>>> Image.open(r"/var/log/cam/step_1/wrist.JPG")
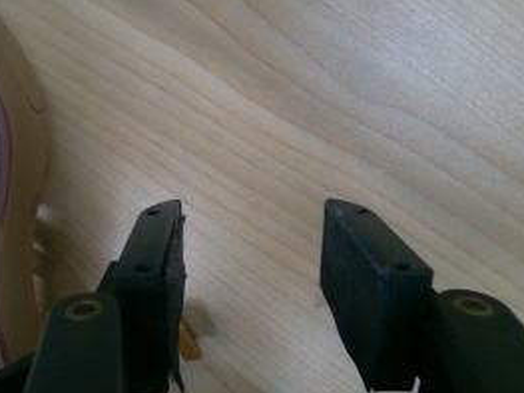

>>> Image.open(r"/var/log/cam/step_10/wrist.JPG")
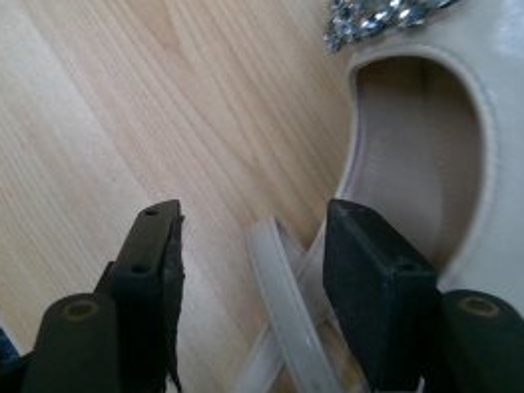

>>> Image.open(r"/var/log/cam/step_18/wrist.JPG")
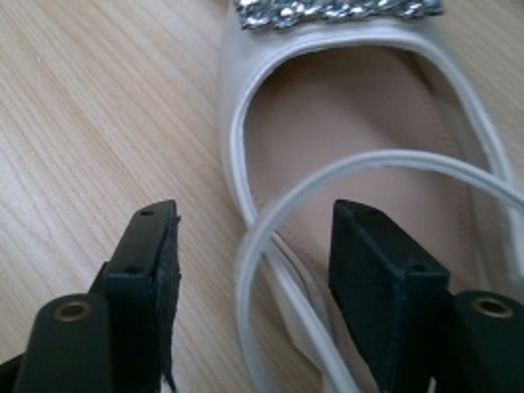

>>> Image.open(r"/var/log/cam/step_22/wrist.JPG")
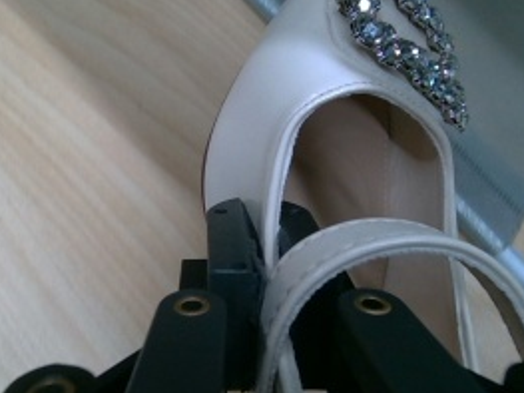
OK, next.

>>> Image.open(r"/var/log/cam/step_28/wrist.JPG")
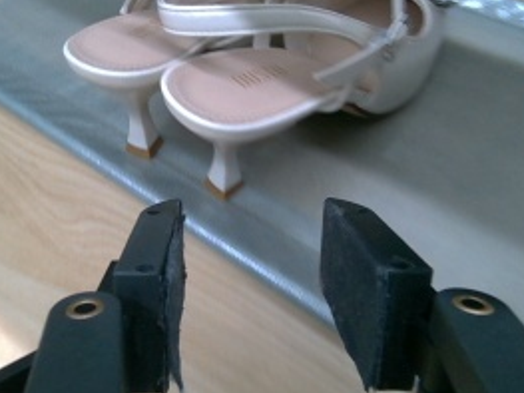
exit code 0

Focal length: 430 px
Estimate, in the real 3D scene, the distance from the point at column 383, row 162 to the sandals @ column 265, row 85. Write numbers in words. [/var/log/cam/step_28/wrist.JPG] nine centimetres
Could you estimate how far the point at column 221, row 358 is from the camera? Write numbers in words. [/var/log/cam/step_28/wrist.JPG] eighteen centimetres
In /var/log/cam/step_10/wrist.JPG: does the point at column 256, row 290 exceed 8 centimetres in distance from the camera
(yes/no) yes
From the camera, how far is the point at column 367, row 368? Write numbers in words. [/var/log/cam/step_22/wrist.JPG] six centimetres
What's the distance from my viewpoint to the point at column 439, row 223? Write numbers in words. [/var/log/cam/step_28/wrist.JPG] twenty-two centimetres
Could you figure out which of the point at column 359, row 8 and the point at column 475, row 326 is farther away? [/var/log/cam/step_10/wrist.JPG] the point at column 359, row 8
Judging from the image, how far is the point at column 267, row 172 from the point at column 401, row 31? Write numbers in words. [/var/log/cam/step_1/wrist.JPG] seven centimetres
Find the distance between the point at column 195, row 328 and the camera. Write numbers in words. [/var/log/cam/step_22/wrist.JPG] six centimetres
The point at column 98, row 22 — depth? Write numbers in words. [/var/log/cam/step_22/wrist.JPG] nineteen centimetres
